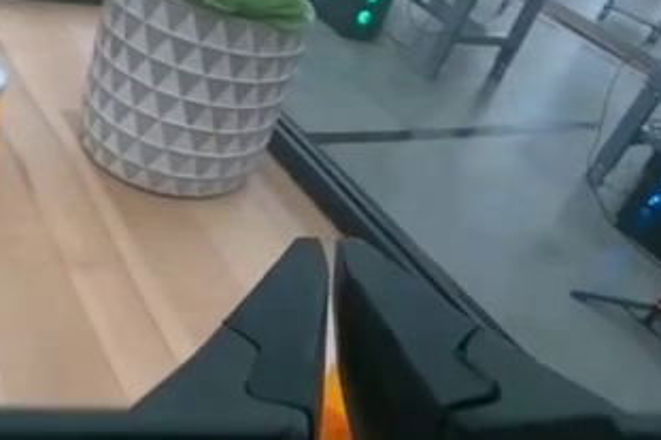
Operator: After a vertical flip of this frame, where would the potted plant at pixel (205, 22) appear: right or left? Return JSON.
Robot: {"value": "left"}
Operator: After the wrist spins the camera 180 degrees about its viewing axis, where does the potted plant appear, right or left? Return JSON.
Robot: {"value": "right"}
